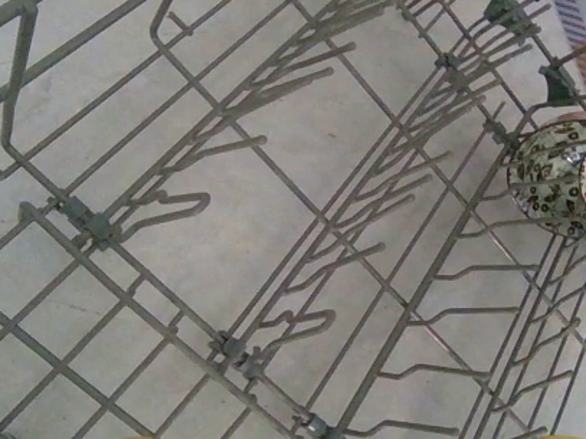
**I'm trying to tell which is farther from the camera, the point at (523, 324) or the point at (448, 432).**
The point at (523, 324).

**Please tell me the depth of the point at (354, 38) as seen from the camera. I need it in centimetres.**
48.2 centimetres.

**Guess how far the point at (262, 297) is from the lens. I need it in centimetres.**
38.2 centimetres.

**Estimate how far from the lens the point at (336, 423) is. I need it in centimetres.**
36.8 centimetres.

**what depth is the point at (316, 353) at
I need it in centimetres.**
38.6 centimetres.

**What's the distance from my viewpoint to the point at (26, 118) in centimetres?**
34.1 centimetres.

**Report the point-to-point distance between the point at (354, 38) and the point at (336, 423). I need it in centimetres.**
31.1 centimetres.

